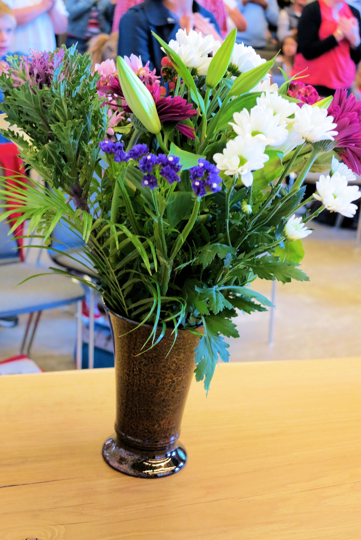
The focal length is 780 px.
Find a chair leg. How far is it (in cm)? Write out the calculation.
Pixel: (91, 331)
Edge pixels: (90, 368), (92, 289)
Size in the image = √((92 - 90)² + (368 - 289)²) = 79 px
True size ≈ 25.7 cm
Depth = focal length · true size / size in the image = 780 · 25.7 / 79 = 253.7 cm
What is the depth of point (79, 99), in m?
0.911
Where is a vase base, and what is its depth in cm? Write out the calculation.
Pixel: (143, 462)
Edge pixels: (103, 456), (183, 466)
Size in the image = √((183 - 103)² + (466 - 456)²) = 81 px
True size ≈ 12.0 cm
Depth = focal length · true size / size in the image = 780 · 12.0 / 81 = 115.6 cm
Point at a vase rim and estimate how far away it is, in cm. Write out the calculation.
Pixel: (145, 323)
Edge pixels: (105, 308), (202, 328)
Size in the image = √((202 - 105)² + (328 - 308)²) = 99 px
True size ≈ 13.5 cm
Depth = focal length · true size / size in the image = 780 · 13.5 / 99 = 106.4 cm
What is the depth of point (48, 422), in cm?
125.6
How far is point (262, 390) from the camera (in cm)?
141.5
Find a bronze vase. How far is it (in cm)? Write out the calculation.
Pixel: (148, 398)
Edge pixels: (146, 476), (150, 325)
Size in the image = √((150 - 146)² + (476 - 325)²) = 151 px
True size ≈ 21.6 cm
Depth = focal length · true size / size in the image = 780 · 21.6 / 151 = 111.6 cm
